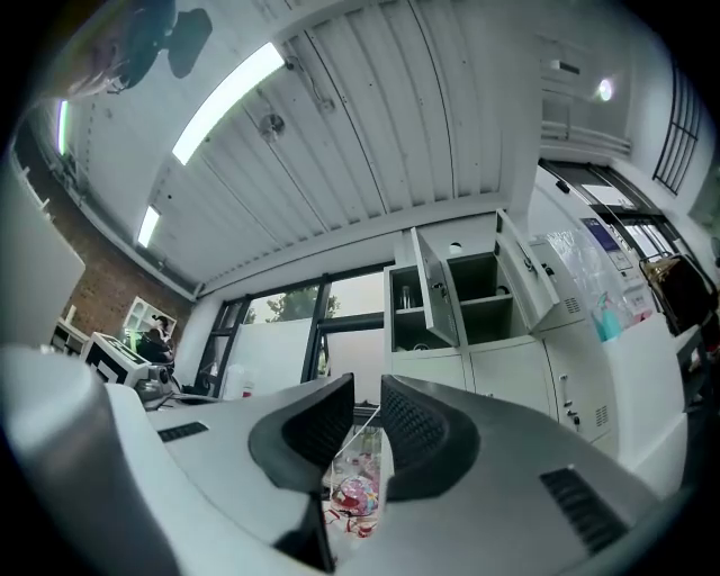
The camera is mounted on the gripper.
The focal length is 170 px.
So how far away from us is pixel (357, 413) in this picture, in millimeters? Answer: 1192 mm
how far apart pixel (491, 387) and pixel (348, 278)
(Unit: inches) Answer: 72.9 in
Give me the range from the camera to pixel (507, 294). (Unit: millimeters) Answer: 651 mm
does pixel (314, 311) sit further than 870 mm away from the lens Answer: Yes
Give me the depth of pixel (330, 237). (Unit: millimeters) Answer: 1987 mm
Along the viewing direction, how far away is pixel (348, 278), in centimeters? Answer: 213.5 cm
